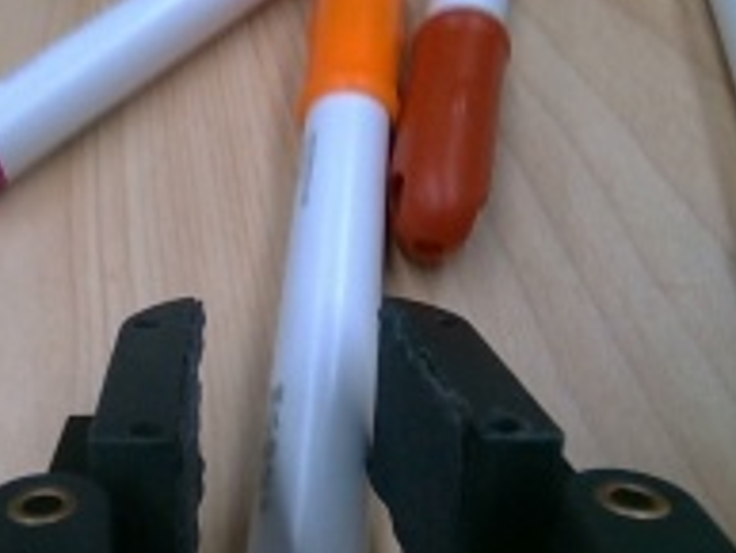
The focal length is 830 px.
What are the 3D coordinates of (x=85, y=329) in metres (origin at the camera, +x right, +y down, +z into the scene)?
(-0.045, 0.009, 0.128)

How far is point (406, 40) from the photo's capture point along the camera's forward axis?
16.8 centimetres

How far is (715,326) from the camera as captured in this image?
13.9cm

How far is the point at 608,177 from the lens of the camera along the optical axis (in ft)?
0.51

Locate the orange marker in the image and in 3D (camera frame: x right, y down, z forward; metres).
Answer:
[326, 326], at (-0.006, 0.007, 0.116)

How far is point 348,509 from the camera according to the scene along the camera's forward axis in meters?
0.10

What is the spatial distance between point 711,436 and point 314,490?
6.1 cm

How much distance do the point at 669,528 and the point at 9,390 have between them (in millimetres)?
95

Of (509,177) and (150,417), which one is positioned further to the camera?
(509,177)

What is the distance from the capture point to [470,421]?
71 millimetres

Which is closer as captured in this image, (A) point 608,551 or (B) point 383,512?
(A) point 608,551

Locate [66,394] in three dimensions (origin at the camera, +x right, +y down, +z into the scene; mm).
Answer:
(-46, 18, 121)

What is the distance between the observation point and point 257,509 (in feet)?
0.34

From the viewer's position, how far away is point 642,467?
12.5cm

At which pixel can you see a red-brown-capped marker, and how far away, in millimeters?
(451, 120), 136 millimeters

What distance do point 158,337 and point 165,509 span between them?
23mm

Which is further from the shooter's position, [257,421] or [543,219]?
[543,219]

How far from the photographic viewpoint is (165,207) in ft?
0.47
